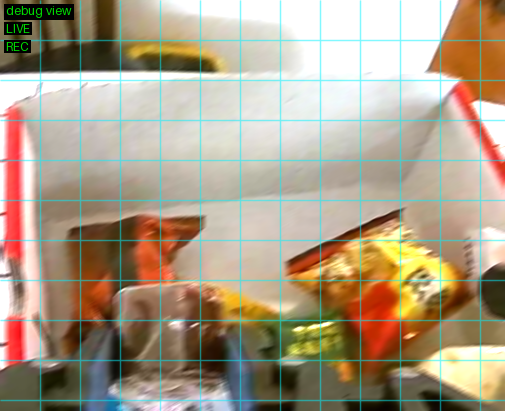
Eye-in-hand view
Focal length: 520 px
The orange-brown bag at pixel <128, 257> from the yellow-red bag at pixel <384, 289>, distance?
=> 14.0 cm
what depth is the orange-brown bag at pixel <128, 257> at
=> 26.4 cm
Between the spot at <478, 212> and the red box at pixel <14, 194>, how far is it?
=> 27.0 cm
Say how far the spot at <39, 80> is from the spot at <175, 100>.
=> 19.0 cm
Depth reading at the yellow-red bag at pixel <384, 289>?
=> 28.3 cm
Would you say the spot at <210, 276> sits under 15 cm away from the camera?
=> No
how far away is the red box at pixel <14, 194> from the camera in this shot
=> 22.0 cm
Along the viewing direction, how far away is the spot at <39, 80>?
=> 40.6 cm
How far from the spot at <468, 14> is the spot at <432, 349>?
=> 224.2 cm
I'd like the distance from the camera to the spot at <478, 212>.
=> 31.5 cm
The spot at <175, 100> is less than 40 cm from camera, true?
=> Yes
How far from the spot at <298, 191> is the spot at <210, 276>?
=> 9.4 cm
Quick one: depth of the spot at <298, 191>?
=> 37.8 cm
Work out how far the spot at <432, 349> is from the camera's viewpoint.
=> 32.6 cm
